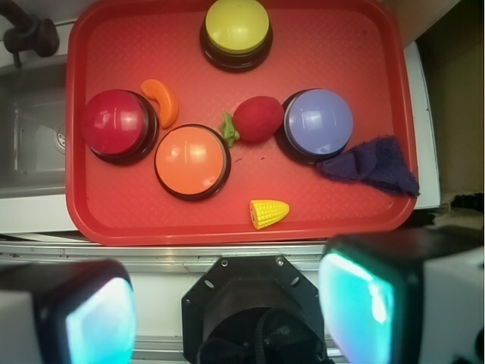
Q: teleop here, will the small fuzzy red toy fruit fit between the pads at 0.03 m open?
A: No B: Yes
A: A
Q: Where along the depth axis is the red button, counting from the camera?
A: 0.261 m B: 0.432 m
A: A
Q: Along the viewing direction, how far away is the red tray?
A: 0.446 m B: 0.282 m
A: B
